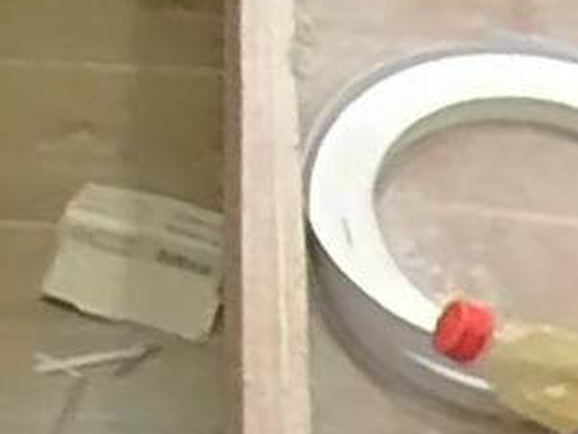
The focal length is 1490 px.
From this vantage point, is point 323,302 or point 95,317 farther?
point 95,317

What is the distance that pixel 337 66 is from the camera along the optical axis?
0.96 meters

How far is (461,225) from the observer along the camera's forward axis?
2.949 ft

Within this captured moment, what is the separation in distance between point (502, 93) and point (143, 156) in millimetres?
521

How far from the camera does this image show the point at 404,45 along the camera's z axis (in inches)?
38.43

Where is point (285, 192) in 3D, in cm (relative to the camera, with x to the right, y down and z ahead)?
(-0.2, -1.4, 85.9)

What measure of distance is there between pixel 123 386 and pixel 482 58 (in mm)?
434

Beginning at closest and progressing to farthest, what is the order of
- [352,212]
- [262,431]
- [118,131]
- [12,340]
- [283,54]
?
[262,431], [352,212], [283,54], [12,340], [118,131]

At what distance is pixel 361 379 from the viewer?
2.622 feet

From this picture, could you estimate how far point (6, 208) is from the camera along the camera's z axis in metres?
1.31

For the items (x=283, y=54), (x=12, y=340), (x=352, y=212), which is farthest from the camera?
(x=12, y=340)

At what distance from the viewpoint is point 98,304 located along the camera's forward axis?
4.074 feet

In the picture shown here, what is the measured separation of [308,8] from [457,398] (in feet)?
1.05

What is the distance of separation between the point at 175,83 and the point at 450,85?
56.8 cm

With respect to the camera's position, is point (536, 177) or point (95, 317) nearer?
point (536, 177)

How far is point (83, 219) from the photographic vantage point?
4.153ft

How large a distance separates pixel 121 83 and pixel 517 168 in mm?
620

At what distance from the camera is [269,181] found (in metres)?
0.86

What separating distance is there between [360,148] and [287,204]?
7.1 centimetres

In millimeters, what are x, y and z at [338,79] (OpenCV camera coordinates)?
(32, -87, 947)

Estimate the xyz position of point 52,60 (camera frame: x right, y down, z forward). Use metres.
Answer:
(-0.232, -0.154, 1.449)

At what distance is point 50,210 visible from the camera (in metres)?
1.33
